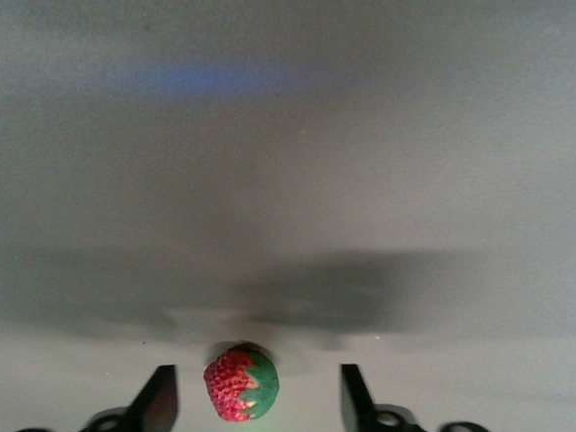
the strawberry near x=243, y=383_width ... 3.2cm.
